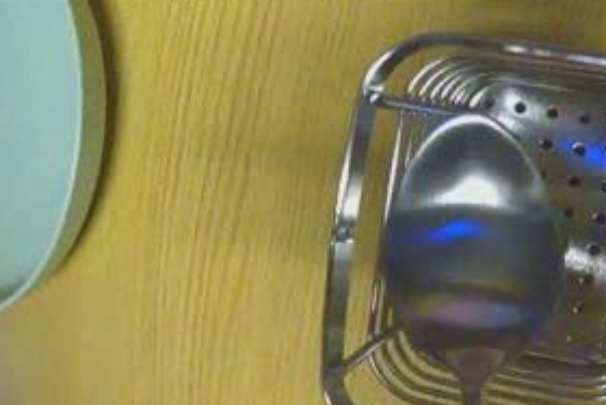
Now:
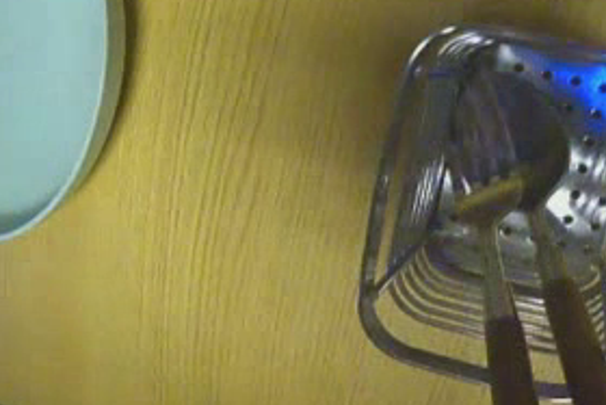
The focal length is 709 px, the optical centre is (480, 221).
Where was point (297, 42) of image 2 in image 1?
[282, 93]
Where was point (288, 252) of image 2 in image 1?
[284, 325]
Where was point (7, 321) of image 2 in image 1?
[5, 398]
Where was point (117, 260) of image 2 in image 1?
[109, 335]
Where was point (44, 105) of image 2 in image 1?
[30, 170]
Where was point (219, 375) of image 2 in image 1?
out of view
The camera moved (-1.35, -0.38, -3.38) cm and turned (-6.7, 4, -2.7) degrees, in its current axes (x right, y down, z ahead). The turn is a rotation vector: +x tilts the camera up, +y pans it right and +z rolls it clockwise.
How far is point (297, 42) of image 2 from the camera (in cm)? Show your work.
Match in image 1: (282, 93)
Lens distortion: too large to triangulate
Depth ≈ 27.5 cm
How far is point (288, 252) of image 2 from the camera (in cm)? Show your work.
Match in image 1: (284, 325)
Lens distortion: too large to triangulate
Depth ≈ 29.4 cm
